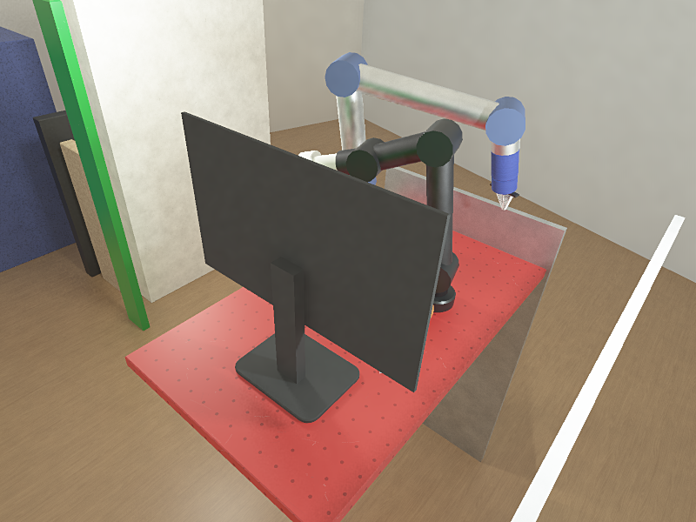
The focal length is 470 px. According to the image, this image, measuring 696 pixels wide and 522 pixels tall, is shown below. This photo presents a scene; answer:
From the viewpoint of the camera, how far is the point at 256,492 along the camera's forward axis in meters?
1.717

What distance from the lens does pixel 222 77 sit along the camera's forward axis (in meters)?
2.304

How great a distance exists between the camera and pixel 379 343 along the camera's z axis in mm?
761

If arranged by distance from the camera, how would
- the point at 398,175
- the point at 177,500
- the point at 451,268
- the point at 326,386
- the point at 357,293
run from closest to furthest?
the point at 357,293
the point at 326,386
the point at 451,268
the point at 398,175
the point at 177,500

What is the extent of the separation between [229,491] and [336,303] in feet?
4.170

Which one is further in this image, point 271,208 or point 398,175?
point 398,175

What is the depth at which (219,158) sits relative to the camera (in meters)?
0.818

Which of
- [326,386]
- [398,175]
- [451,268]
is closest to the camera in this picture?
[326,386]

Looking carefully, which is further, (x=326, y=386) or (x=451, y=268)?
(x=451, y=268)

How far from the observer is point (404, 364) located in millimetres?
746

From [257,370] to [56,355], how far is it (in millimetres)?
1715

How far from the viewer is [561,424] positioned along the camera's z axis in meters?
2.015

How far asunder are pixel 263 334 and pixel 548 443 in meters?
1.455

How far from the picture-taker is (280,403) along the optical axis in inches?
35.55

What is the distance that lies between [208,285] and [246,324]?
1673mm

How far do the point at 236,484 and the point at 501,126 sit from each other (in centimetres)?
151.3

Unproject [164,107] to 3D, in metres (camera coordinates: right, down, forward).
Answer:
(-0.824, -0.691, 2.134)

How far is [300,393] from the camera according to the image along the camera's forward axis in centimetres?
92.3

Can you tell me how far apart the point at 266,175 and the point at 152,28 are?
1600 mm

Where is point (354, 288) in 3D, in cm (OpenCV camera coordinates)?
(1.0, 4.3, 74.1)

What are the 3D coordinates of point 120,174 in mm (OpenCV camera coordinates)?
(-1007, -383, 2098)

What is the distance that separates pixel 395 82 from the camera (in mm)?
1098

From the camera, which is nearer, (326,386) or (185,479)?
(326,386)
